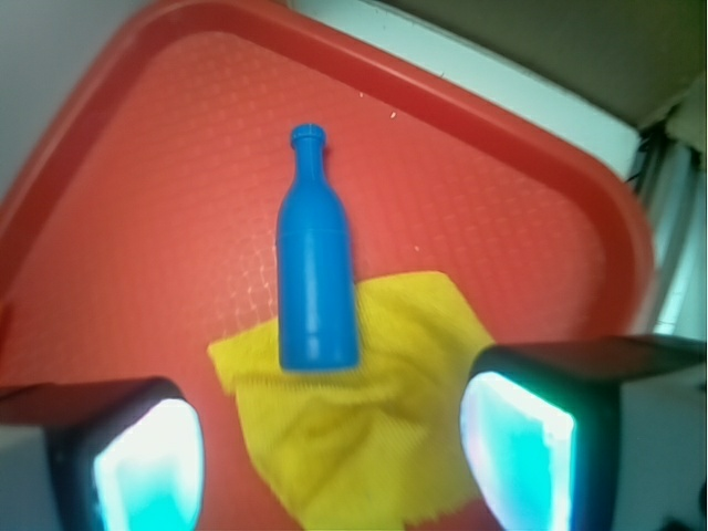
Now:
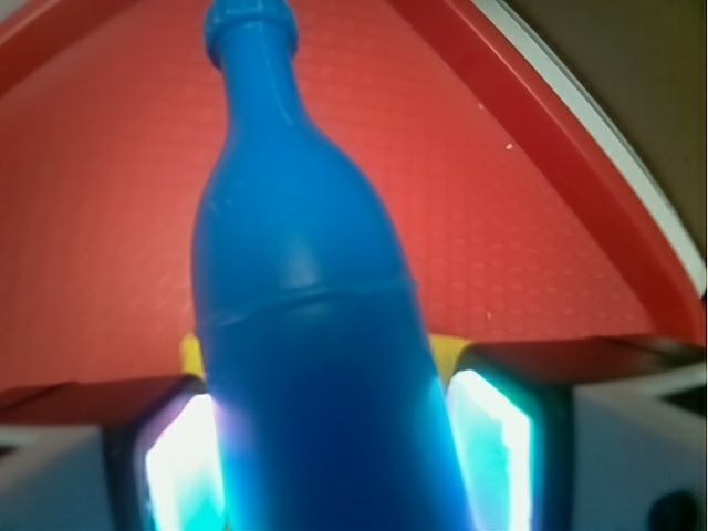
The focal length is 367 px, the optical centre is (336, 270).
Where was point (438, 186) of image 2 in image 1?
[348, 167]
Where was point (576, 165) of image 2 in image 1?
[448, 106]
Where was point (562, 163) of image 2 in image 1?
[438, 109]
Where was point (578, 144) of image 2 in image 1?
[441, 91]
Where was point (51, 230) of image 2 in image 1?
[109, 297]
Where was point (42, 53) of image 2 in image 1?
[57, 187]
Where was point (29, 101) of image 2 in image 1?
[62, 221]
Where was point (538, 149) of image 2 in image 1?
[417, 106]
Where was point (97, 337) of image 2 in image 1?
[161, 352]
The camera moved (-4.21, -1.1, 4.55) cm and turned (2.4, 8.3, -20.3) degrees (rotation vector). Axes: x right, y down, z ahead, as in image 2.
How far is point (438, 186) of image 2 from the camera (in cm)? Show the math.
Same point in image 1: (348, 167)
Lens distortion: small
Without the rotation = (348, 167) rotated by (-2.4, -8.3, 20.3) degrees = (328, 184)
Shift in x = 328 − 438 = -110 px
Pixels from centre = 328 − 336 = -8 px
Depth = (focal length × move right − pixels from centre × move ahead) ÷ shift = (367 × (-4.21) − (-8) × 4.55) ÷ (-110) = (-1545.07 − (-36.4)) ÷ (-110) = -1508.67 ÷ (-110) = 13.7 cm
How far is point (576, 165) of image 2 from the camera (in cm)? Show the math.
Same point in image 1: (448, 106)
Lens distortion: too large to triangulate
Estimated depth ≈ 13.7 cm
